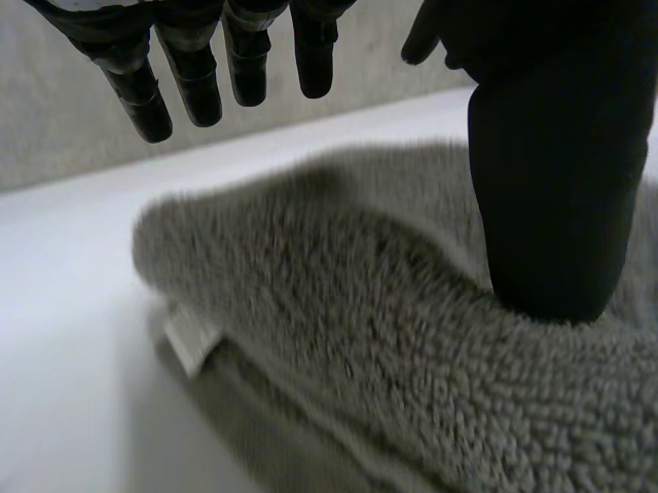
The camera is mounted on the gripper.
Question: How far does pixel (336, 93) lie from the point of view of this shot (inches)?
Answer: 28.7

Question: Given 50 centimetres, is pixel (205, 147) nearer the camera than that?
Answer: No.

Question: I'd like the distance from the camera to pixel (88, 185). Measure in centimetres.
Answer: 53.2

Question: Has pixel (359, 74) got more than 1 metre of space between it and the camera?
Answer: No.

